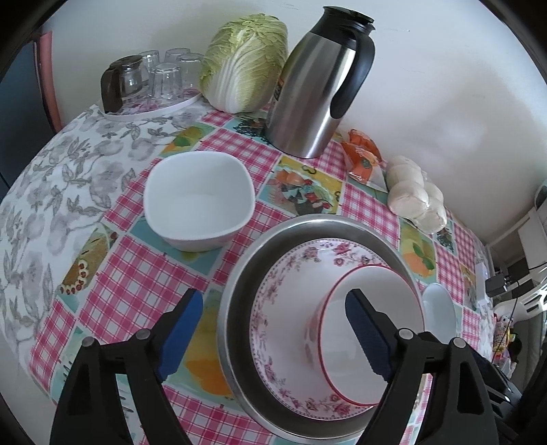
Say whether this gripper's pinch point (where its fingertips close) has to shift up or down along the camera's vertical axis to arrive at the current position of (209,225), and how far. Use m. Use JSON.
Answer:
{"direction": "up", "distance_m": 0.047}

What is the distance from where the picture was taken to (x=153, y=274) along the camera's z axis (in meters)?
0.202

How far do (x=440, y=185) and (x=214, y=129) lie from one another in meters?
0.616

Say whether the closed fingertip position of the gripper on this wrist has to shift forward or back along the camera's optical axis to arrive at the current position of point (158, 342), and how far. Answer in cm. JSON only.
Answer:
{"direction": "back", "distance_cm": 6.6}

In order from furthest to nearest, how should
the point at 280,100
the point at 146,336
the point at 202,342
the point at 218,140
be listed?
the point at 218,140
the point at 280,100
the point at 202,342
the point at 146,336

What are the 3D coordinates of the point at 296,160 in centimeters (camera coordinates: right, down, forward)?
(4.2, -13.3, 35.2)

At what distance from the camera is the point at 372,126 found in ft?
1.404

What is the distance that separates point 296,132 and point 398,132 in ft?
0.994

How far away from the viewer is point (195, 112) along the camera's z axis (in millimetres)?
352

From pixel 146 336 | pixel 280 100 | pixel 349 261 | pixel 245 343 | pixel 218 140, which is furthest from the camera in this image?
pixel 218 140

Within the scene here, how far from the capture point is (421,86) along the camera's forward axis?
291 millimetres

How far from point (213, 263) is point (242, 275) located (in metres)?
0.072

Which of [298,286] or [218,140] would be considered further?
[218,140]

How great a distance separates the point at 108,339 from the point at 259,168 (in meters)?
0.306

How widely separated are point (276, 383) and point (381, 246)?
0.187 m

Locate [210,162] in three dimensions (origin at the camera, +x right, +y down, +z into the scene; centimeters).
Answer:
(-7.2, -8.4, 22.4)

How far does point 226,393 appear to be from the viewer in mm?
163

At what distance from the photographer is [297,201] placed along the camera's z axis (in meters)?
0.298

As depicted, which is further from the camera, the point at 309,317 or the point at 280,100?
the point at 280,100

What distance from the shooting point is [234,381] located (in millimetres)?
125

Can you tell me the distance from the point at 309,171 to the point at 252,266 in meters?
0.229

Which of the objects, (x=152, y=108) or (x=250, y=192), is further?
(x=152, y=108)

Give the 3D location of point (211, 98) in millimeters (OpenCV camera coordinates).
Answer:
(-115, -258, 322)

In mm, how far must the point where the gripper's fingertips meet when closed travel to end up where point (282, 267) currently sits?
59

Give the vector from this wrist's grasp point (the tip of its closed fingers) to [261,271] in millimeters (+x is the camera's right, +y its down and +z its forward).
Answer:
(-10, -4, 46)

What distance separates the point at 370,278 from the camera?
0.160 m

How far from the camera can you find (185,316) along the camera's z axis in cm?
8.5
